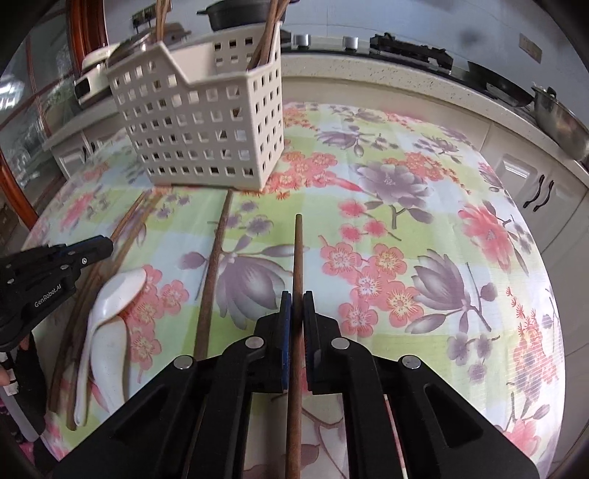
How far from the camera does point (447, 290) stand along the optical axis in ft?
0.45

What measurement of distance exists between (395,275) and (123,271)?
21.9cm

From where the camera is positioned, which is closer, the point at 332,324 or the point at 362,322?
the point at 332,324

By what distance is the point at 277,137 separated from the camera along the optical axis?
0.672ft

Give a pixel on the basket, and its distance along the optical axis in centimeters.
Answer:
(206, 122), 14.8 centimeters

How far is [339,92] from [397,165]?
8.25 inches

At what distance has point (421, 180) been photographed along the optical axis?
0.710 ft

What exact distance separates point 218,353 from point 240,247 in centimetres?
7.9

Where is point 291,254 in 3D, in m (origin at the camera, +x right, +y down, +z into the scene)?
(-0.003, 0.008, 0.161)

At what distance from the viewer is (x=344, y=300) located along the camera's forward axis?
13.9 centimetres

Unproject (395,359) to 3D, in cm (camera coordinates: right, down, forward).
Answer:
(5.9, 6.9, 11.3)

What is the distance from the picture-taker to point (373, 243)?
16.5 centimetres

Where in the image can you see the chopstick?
(297, 265)

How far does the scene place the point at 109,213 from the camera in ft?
0.67

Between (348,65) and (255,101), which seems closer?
(255,101)

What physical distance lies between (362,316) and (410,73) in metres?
0.39

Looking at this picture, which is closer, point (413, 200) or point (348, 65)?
point (413, 200)

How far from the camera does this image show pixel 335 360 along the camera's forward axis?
7.4cm

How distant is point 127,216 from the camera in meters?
0.19
